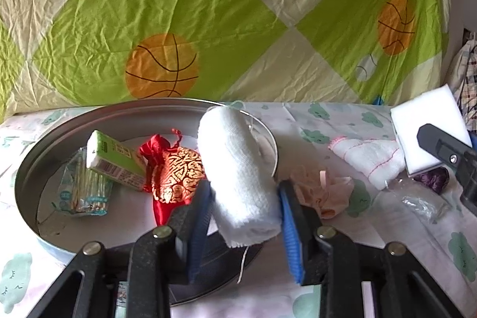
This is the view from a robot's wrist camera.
Operator: Right or left: which direction should I push the purple scrunchie to widen its gap from the photo's centre line?
Robot: Right
Operator: Suppose the image is cut in two down the middle and only the left piece is saved. Is the purple scrunchie in the saved piece?
Robot: No
